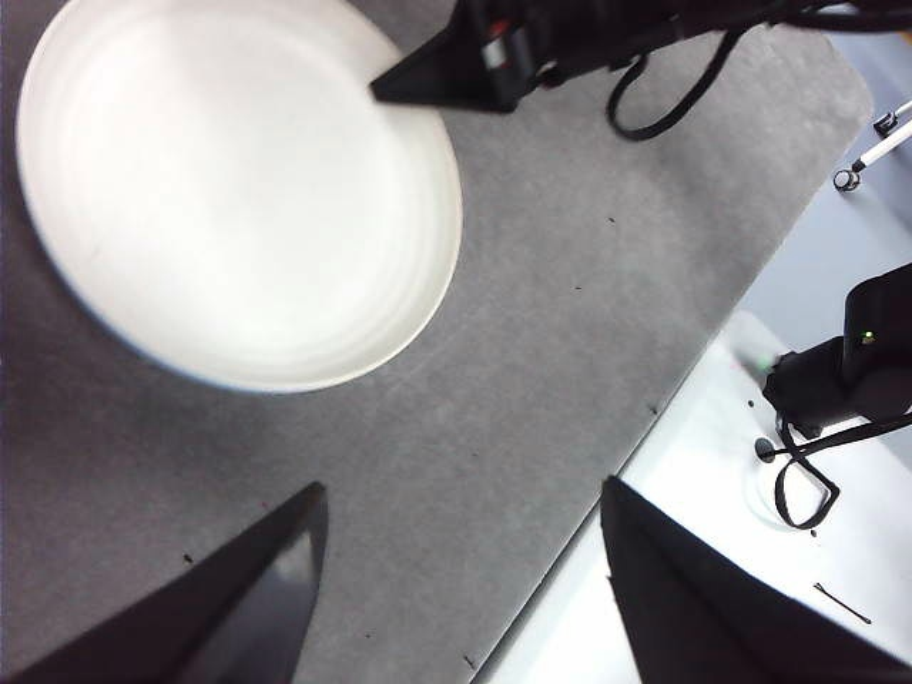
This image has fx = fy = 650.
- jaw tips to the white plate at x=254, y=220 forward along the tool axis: 22 cm.
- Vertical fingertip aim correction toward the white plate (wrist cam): Up.
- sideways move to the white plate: Left by 11 cm.
